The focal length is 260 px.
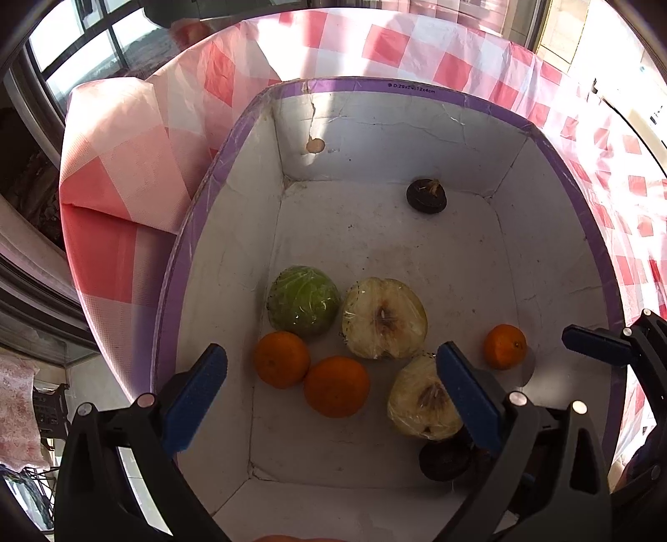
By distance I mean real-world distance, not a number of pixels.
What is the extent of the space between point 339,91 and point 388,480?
31.6 centimetres

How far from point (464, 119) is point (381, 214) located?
127 mm

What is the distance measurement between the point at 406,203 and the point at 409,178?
29mm

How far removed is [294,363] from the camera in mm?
168

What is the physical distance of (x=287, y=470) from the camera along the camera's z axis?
0.519 ft

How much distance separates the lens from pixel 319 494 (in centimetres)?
14.5

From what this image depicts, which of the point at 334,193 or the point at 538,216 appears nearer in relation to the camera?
the point at 538,216

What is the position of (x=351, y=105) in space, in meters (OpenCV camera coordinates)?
(0.016, -0.144, 0.185)

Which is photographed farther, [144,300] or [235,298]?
[235,298]

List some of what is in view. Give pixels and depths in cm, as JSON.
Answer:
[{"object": "green wrapped fruit", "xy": [303, 301], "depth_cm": 18.1}]

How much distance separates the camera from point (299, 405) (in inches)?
7.12

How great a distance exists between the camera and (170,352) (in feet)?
0.305

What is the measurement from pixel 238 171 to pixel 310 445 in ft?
0.673

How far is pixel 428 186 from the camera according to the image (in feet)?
0.758

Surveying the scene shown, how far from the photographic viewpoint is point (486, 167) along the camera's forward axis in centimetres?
21.7

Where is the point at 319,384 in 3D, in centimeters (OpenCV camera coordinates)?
(-0.9, 7.1, 15.6)

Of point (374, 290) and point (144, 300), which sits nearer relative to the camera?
point (144, 300)

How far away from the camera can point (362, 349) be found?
170mm
